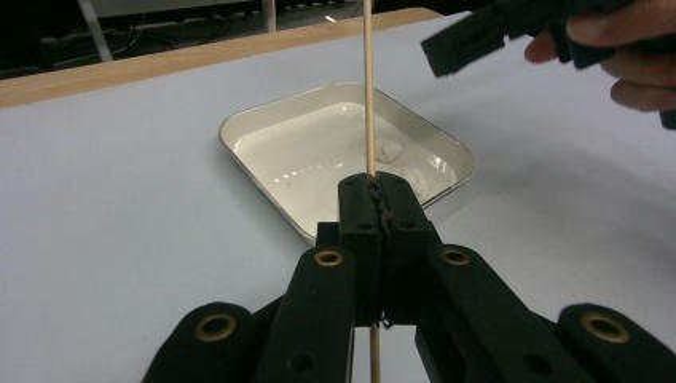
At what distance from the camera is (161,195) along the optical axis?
0.753ft

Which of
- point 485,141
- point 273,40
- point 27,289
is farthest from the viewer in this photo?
point 273,40

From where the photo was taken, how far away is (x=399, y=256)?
0.078 meters

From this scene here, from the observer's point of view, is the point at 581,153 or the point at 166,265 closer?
the point at 166,265

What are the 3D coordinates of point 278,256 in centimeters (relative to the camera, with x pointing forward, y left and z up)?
(20.4, 3.5, -3.8)

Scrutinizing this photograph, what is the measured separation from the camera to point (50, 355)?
156mm

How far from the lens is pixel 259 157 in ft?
0.859

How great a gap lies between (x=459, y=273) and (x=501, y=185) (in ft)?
0.732

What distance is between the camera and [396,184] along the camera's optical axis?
10.2 centimetres

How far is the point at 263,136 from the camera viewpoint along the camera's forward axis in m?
0.280

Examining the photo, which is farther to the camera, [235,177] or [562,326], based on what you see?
[235,177]

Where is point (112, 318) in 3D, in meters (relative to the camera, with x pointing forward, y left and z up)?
(0.169, 0.111, -0.062)

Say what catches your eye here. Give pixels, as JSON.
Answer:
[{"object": "thin stick", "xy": [369, 78]}]

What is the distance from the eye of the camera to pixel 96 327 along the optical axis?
0.165 metres

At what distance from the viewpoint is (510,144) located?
0.308m

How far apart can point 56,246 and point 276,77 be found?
239 mm

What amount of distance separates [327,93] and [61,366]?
258 millimetres

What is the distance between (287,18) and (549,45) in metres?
2.284
